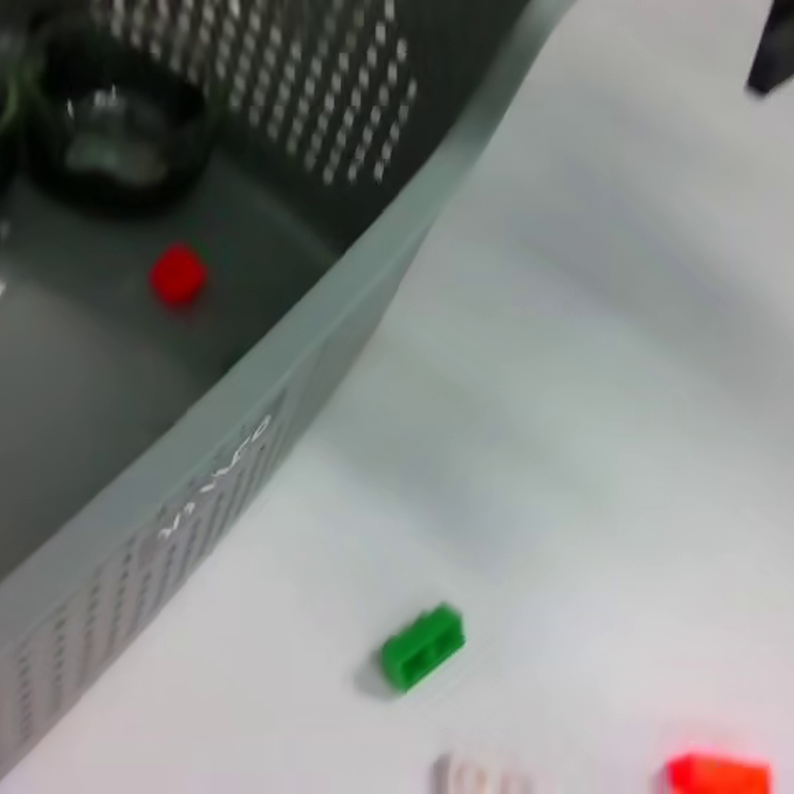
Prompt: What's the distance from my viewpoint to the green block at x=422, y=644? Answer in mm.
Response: Somewhere near 345 millimetres.

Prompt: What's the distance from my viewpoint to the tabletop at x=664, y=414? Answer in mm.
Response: Somewhere near 452 millimetres.

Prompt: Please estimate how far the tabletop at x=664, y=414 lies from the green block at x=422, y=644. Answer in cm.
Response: It comes to 17.3 centimetres.

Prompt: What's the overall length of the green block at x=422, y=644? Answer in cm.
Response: 3.5 centimetres or so.

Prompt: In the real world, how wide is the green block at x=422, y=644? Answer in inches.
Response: Something like 0.7 inches.

